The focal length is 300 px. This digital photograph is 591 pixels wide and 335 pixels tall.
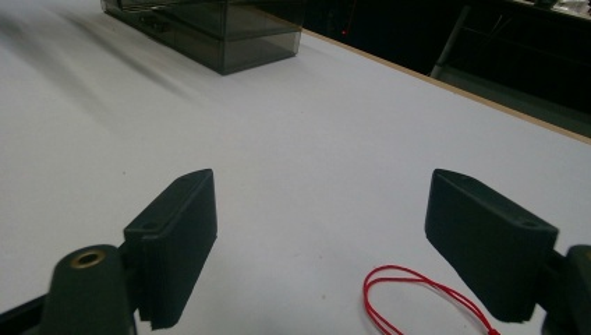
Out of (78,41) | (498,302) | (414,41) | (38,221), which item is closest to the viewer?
(498,302)

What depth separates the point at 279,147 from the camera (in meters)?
0.233

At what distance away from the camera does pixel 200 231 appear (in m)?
0.079

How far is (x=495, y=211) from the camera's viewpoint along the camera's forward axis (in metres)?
0.073

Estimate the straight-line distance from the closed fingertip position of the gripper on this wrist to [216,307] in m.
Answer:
0.071

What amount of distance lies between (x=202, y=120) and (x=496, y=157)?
271 mm

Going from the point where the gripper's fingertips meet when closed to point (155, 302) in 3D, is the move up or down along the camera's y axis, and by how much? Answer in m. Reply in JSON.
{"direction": "down", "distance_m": 0.021}

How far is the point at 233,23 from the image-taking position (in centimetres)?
29.3

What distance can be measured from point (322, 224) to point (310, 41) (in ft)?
1.251

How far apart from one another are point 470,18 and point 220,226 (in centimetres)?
175.7

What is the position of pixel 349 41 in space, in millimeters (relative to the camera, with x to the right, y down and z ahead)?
(361, -839, 2014)

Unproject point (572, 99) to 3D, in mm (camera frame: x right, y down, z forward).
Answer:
(1285, -313, 1395)

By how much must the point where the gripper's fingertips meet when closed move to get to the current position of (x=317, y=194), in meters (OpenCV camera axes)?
(0.006, 0.011, 0.086)

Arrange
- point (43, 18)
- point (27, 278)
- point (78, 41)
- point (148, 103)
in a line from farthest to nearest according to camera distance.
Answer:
point (43, 18)
point (78, 41)
point (148, 103)
point (27, 278)

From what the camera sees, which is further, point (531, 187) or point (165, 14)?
point (165, 14)

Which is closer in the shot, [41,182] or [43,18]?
[41,182]

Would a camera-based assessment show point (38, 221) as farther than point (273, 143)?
No

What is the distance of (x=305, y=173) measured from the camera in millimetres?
213

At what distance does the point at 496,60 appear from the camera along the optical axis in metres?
1.493

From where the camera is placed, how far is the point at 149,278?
6.1 cm

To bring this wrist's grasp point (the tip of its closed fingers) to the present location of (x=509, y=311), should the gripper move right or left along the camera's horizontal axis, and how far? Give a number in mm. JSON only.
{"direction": "right", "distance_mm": 42}

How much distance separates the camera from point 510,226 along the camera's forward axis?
69 millimetres

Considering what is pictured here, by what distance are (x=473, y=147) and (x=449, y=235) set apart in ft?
0.804

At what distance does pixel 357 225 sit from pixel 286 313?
0.071 meters

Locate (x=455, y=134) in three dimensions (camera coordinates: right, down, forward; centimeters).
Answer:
(16.3, -3.3, 30.7)

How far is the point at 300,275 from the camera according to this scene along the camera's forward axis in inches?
5.89

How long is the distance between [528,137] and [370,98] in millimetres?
185
